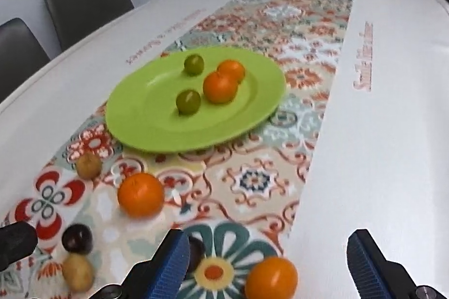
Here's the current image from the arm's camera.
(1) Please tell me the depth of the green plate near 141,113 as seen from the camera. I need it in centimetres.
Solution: 33.1
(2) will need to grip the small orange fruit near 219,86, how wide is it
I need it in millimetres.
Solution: 39
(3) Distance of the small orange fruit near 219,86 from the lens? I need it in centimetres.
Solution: 32.0
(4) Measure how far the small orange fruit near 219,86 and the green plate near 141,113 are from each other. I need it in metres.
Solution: 0.101
